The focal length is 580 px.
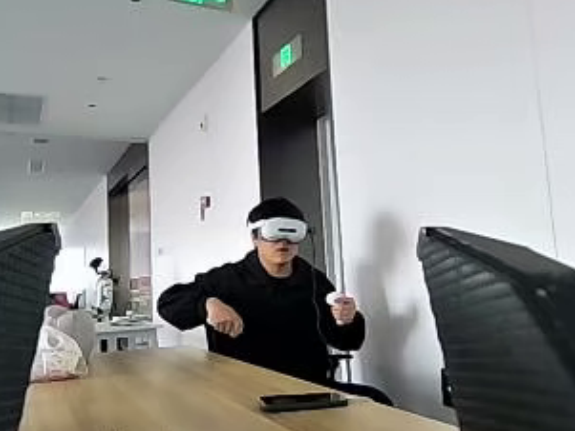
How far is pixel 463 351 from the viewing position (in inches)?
3.30

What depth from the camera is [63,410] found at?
101.3 centimetres

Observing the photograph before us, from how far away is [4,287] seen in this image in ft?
0.26

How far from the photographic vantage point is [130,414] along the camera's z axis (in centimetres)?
97.6

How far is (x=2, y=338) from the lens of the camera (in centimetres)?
7.8

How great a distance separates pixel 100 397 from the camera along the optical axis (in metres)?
1.12
